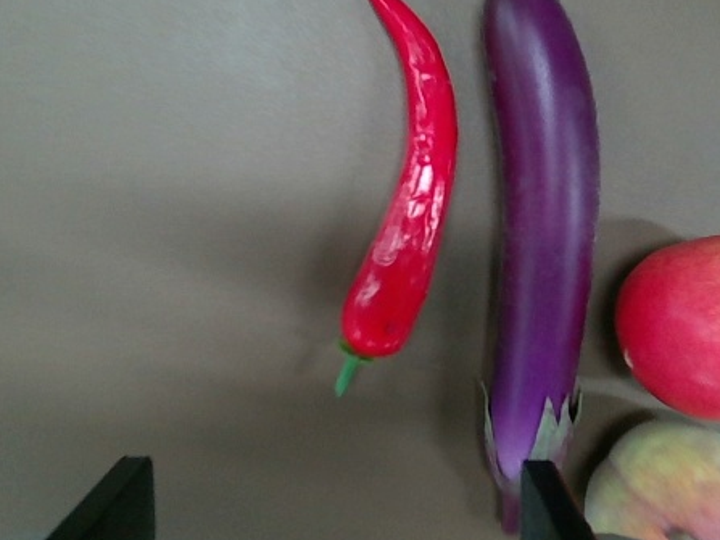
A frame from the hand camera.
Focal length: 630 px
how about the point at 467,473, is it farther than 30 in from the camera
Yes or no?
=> No
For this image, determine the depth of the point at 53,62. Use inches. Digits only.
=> 10.3
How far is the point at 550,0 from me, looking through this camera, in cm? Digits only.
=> 23.8
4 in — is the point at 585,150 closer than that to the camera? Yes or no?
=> No
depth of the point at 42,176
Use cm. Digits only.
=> 27.1
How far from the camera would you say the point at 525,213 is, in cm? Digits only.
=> 25.5
